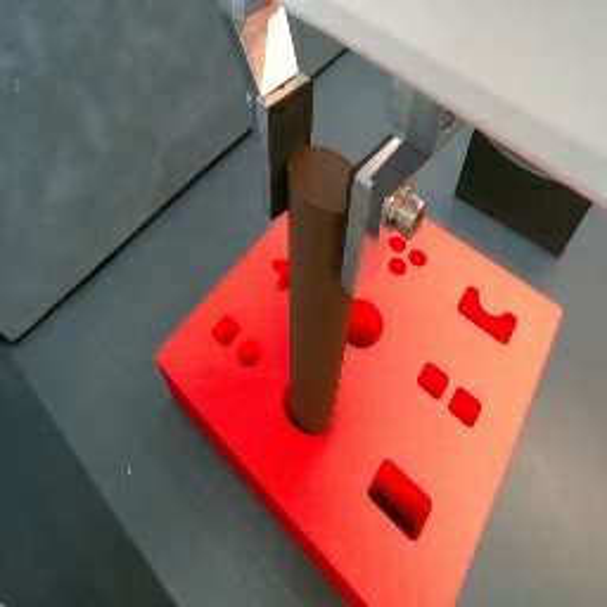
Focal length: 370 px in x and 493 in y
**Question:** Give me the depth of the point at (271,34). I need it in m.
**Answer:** 0.130 metres

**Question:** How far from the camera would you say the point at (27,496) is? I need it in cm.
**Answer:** 21.5 centimetres

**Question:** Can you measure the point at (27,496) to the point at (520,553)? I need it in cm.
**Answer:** 32.1 centimetres

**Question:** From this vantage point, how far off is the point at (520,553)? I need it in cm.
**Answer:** 25.8 centimetres

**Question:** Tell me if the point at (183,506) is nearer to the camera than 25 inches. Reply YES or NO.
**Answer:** YES

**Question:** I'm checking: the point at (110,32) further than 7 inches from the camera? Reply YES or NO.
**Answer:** YES

